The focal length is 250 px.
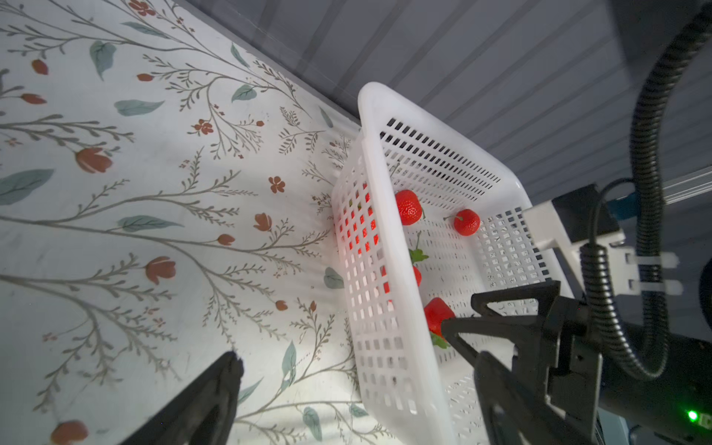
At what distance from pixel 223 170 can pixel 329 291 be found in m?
0.13

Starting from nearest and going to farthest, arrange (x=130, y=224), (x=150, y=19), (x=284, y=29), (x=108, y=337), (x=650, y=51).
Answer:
(x=108, y=337) < (x=130, y=224) < (x=150, y=19) < (x=284, y=29) < (x=650, y=51)

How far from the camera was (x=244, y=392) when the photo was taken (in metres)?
0.16

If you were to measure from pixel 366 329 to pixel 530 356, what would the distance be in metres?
0.10

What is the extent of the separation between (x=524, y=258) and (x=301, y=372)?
1.137ft

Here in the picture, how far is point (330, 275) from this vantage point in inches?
9.07

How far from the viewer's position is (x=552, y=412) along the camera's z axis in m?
0.07

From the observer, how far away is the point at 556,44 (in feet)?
1.03

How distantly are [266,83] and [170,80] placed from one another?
0.09 m

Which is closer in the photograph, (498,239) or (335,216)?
(335,216)

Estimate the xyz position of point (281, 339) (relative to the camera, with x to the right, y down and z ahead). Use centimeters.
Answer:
(-5.4, 8.0, 18.2)

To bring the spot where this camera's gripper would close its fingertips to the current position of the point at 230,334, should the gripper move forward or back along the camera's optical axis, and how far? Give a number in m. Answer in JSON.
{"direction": "forward", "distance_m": 0.068}

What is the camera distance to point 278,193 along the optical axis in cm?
22.7

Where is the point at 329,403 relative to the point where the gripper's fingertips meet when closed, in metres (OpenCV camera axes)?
(-0.020, 0.076, 0.091)

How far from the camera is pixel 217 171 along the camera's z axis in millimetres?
198

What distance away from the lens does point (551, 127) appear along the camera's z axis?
423 millimetres

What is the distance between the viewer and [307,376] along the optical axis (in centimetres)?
18.3

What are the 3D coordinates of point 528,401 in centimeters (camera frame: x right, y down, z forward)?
(4.8, 4.7, 6.9)

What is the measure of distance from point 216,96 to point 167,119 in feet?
0.17

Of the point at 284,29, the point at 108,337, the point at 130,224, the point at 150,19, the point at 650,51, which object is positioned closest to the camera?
the point at 108,337

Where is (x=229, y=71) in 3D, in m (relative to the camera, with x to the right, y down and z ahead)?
(-0.123, -0.138, 0.243)

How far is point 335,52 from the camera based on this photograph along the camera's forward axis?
0.32 metres

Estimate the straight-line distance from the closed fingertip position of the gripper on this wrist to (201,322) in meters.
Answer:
0.11

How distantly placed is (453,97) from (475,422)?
396 mm

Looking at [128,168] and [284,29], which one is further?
[284,29]

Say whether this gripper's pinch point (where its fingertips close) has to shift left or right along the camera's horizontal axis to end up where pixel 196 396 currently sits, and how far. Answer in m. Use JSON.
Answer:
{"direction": "left", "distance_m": 0.045}

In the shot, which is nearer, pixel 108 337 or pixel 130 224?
pixel 108 337
